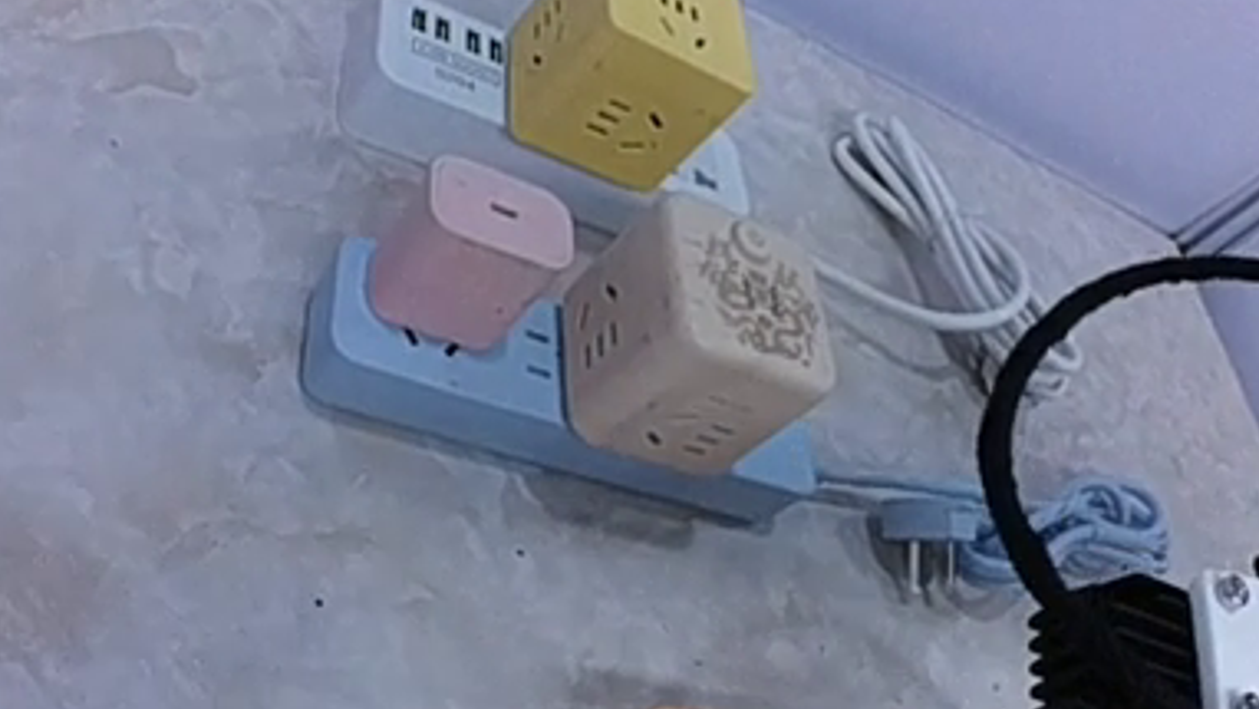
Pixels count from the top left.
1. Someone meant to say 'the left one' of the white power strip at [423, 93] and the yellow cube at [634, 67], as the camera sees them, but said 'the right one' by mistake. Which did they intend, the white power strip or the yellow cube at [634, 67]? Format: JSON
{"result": "the white power strip"}
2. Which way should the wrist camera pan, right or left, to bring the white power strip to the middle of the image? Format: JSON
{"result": "left"}
